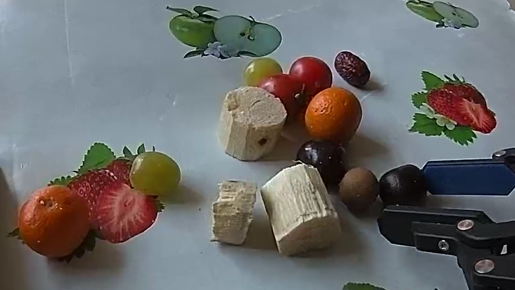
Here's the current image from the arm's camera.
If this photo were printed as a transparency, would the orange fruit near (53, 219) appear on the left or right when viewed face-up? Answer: Left.
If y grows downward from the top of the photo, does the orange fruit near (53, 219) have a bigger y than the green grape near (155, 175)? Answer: Yes.
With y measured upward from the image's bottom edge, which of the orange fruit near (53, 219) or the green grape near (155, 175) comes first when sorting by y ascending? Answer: The orange fruit.
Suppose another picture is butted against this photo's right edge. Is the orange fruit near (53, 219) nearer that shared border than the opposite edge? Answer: No.
